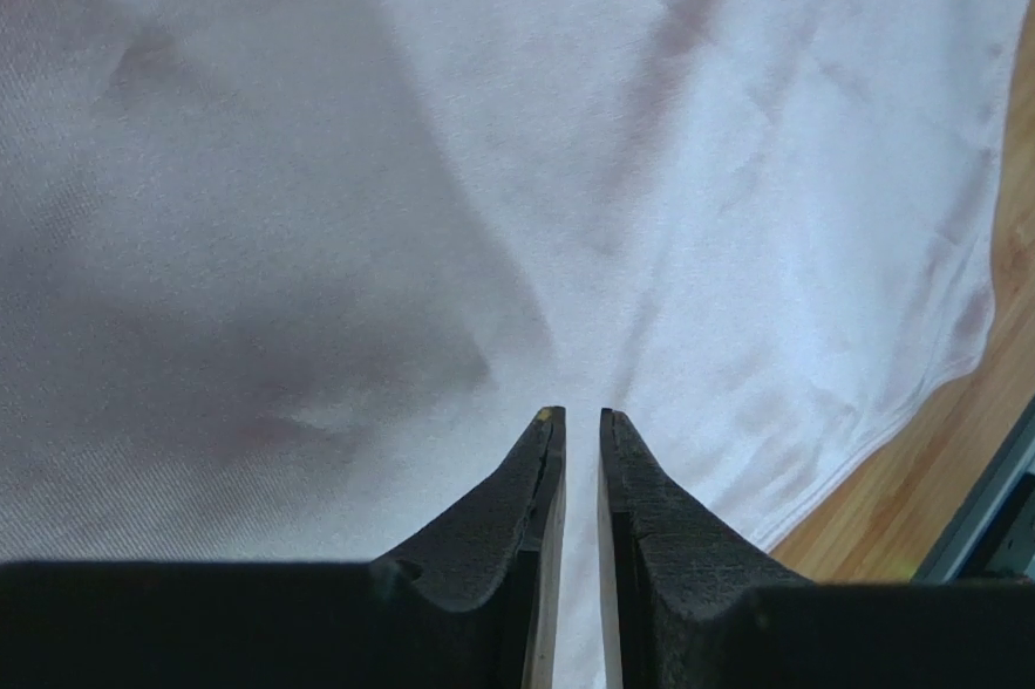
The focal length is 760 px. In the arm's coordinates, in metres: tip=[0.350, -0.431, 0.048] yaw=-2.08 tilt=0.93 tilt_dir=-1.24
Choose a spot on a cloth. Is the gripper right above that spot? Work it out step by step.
Cloth: pixel (321, 179)
Where the gripper would land: (497, 393)
Offset right in the picture ≈ -0.038 m
Offset up in the picture ≈ 0.048 m
Picture right, in the arm's axes = (cos(yaw), sin(yaw)) = (cos(-2.08), sin(-2.08)) = (-0.487, -0.873)
Picture up, in the arm's axes = (-sin(yaw), cos(yaw)) = (0.873, -0.487)
Move = offset right × picture right + offset up × picture up = -0.038 × (-0.487, -0.873) + 0.048 × (0.873, -0.487) = (0.060, 0.010) m
Target = tip + move = (0.350, -0.431) + (0.060, 0.010) = (0.410, -0.421) m
Length of the move = √(0.060² + 0.010²) = 0.061 m
Lined up (within 0.02 m)? 0.061 ≥ 0.02, so no
